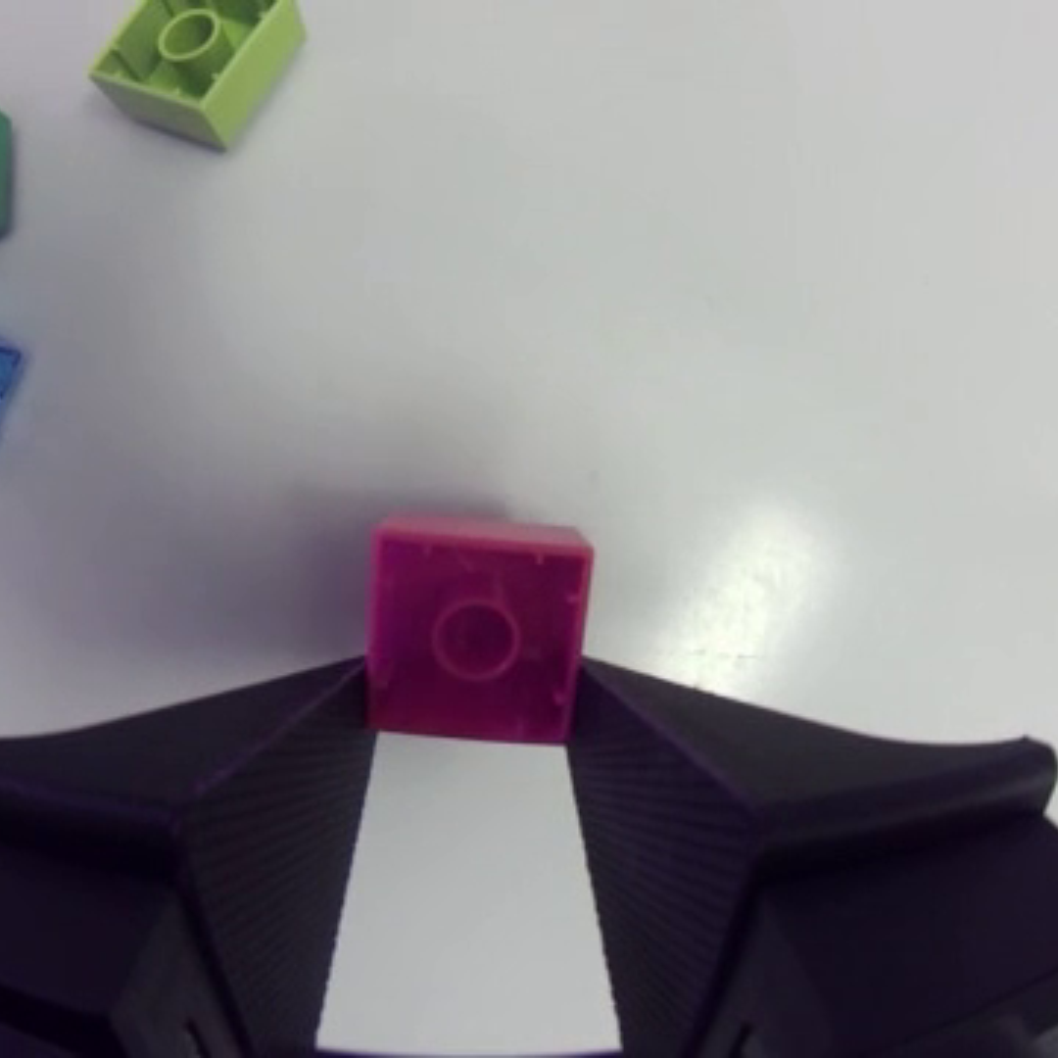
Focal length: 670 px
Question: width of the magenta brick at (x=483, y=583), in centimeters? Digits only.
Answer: 3.0

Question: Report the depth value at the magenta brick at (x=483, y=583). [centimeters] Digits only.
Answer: 9.1

